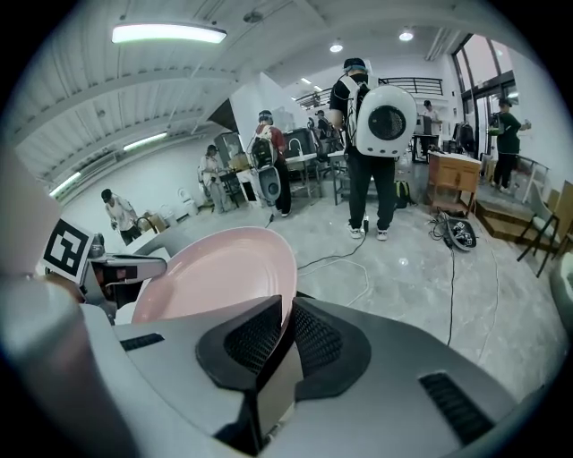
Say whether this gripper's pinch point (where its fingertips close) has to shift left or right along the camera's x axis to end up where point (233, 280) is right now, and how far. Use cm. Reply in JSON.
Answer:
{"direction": "left", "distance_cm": 6.8}

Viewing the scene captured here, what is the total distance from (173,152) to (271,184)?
4187mm

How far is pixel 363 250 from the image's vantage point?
113.9 centimetres

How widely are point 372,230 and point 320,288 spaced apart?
2.970 feet

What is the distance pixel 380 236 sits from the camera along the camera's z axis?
1.171 m

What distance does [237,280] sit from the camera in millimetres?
172

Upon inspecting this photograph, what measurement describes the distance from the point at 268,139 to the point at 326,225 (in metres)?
1.297

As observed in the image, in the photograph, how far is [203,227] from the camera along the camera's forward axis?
8.995ft

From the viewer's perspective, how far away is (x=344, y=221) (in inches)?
63.64

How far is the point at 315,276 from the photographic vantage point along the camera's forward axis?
3.470 ft

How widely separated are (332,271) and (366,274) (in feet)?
0.893

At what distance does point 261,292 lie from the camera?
0.154 metres

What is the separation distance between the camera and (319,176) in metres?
2.415

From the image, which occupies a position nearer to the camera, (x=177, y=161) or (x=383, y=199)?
(x=383, y=199)

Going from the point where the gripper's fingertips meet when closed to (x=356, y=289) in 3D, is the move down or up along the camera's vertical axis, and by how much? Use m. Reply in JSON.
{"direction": "down", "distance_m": 0.368}

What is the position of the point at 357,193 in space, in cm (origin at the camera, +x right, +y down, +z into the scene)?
(60.2, -32.0, 106.0)

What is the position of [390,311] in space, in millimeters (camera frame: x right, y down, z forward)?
(648, 509, 646)

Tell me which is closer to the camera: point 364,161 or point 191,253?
point 191,253

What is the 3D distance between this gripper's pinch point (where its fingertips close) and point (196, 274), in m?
0.160

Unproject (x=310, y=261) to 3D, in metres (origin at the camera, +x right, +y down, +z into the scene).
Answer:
(0.208, 0.284, 1.209)

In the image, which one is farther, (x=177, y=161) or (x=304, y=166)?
(x=177, y=161)

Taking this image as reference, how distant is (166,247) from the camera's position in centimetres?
39.5

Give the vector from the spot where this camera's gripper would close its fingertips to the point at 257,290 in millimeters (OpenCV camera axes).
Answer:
(-30, 21, 50)

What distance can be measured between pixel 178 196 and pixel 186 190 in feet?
1.149

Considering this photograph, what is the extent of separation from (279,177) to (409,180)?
2.075 meters

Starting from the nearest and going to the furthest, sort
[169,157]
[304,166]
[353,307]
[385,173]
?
[353,307] < [385,173] < [304,166] < [169,157]

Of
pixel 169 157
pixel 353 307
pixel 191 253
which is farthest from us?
pixel 169 157
